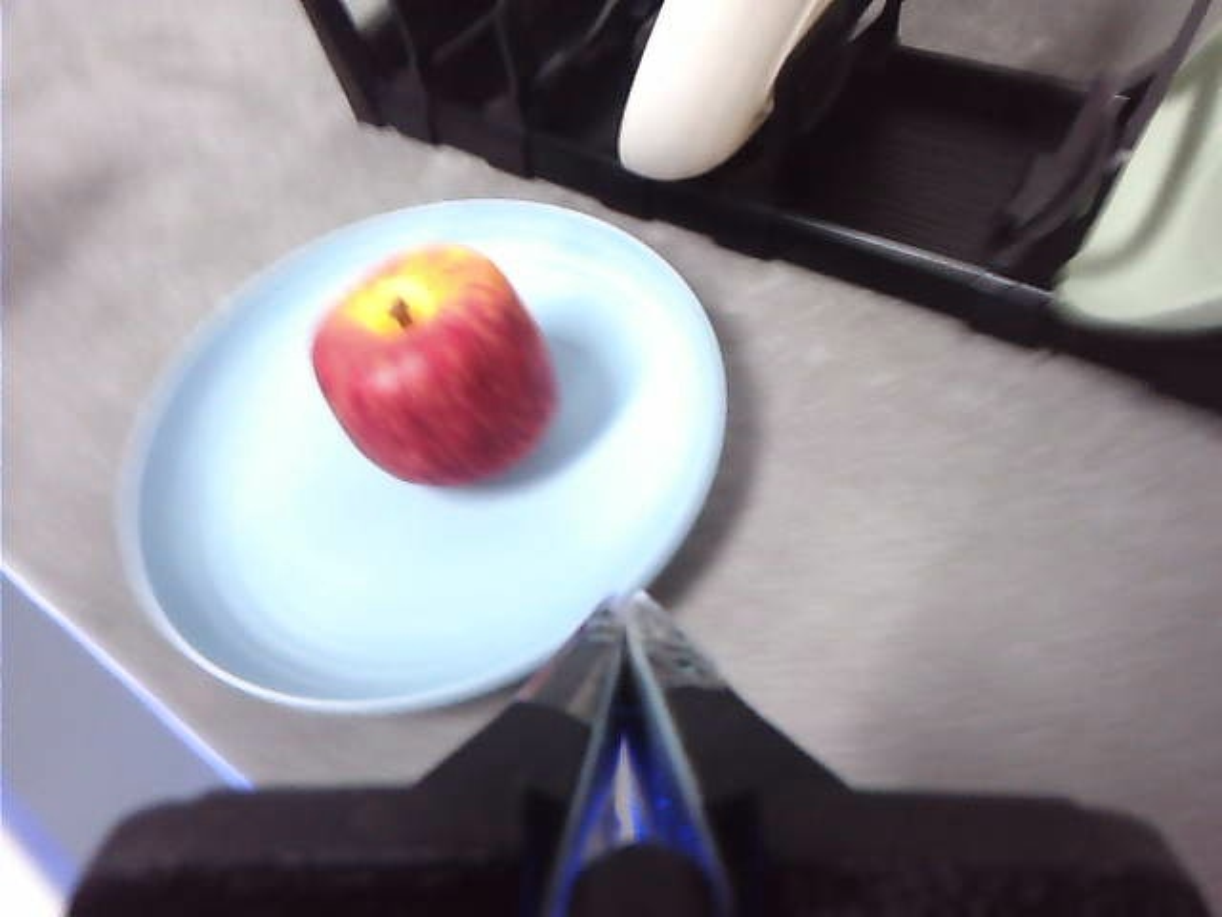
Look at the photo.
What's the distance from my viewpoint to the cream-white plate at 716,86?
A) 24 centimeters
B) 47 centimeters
A

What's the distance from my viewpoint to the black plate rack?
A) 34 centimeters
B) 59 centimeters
A

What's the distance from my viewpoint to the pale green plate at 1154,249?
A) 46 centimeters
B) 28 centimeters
B

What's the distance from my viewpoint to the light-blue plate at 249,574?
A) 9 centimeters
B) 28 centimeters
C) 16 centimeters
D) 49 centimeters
B

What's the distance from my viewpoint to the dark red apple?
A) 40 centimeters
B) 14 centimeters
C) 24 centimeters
C

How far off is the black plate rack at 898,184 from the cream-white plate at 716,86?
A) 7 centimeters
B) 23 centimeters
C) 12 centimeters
C

